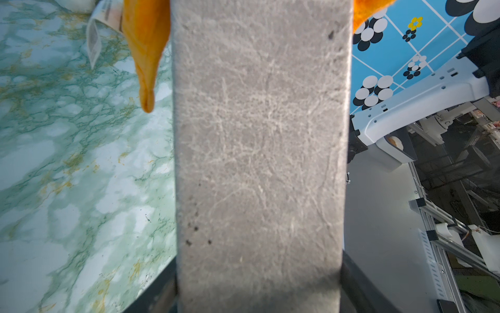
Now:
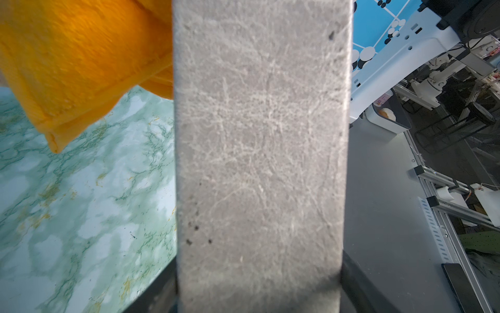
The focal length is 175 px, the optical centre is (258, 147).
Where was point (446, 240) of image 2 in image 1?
[442, 276]
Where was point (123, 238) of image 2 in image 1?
[138, 219]
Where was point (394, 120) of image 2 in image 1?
[401, 149]
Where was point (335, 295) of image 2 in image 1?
moved
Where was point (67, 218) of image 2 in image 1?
[87, 190]
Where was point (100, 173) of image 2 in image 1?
[123, 151]
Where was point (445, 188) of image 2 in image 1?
[444, 224]
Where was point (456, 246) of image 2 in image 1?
[451, 284]
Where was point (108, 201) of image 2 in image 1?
[128, 180]
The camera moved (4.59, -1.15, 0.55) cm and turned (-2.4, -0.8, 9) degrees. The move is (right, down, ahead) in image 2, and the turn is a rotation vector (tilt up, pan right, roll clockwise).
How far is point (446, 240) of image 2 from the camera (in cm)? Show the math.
Match in image 1: (442, 276)
Lens distortion: small, but non-square pixels can throw off triangulation
Depth by eye ≈ 54.3 cm
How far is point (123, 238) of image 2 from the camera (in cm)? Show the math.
Match in image 1: (138, 219)
Lens distortion: small, but non-square pixels can throw off triangulation
Depth by eye ≈ 27.2 cm
